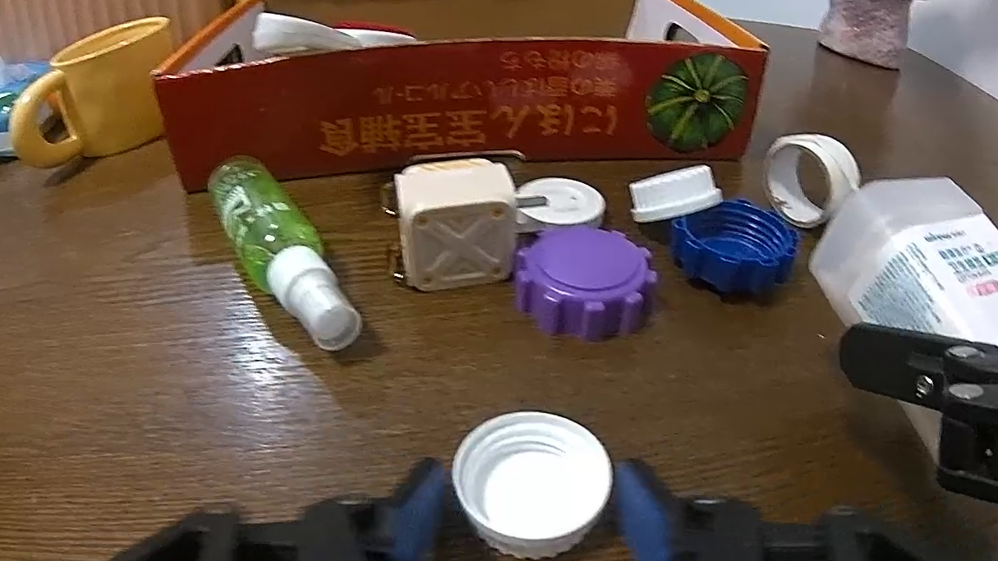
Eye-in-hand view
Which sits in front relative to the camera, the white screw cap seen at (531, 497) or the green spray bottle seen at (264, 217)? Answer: Going with the white screw cap.
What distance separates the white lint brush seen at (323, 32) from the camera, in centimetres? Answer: Looks like 23.0 centimetres.
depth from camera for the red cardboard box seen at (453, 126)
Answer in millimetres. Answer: About 297 millimetres from the camera.
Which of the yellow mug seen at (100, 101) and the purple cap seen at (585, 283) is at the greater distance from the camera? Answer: The more distant is the yellow mug.
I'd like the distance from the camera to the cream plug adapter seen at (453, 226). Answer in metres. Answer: That's 0.219 metres.
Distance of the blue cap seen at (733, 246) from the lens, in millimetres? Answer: It's about 244 millimetres away.
